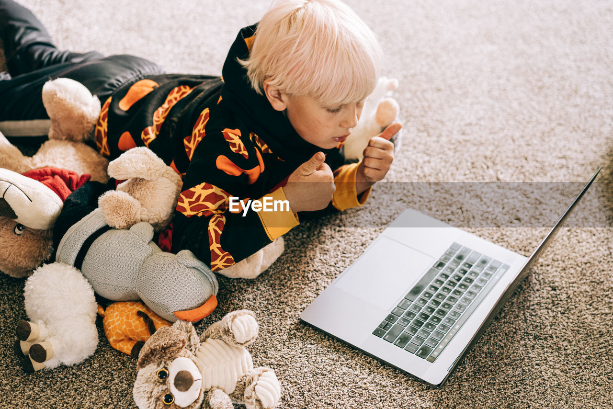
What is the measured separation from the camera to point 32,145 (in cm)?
100

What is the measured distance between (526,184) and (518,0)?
93 centimetres

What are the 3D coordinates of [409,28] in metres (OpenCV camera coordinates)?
(0.32, -0.55, 1.46)

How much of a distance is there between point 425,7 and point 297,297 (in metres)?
1.20

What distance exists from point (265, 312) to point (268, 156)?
26 centimetres

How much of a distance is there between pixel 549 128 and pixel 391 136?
21.0 inches

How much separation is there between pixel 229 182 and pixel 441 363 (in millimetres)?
412

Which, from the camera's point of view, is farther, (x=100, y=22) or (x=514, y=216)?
(x=100, y=22)

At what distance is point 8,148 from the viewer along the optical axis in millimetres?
863

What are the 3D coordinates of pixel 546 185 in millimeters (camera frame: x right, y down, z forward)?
(511, -40, 1005)

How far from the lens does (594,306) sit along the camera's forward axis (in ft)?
2.56

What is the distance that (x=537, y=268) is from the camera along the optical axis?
2.74 feet

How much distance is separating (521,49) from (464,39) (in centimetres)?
17

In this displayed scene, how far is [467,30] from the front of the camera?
148cm

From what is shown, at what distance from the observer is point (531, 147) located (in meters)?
1.10

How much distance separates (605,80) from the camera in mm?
1309

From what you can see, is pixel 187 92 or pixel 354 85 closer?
pixel 354 85

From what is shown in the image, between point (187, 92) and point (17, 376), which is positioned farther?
point (187, 92)

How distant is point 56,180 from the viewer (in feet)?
2.60

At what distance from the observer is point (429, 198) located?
0.97 metres

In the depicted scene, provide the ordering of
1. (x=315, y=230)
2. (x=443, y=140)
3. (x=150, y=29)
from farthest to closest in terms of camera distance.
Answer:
(x=150, y=29) > (x=443, y=140) > (x=315, y=230)

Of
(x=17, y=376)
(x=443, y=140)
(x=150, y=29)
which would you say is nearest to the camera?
(x=17, y=376)

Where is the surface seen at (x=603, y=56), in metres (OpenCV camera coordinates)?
(0.88, -0.44, 1.39)
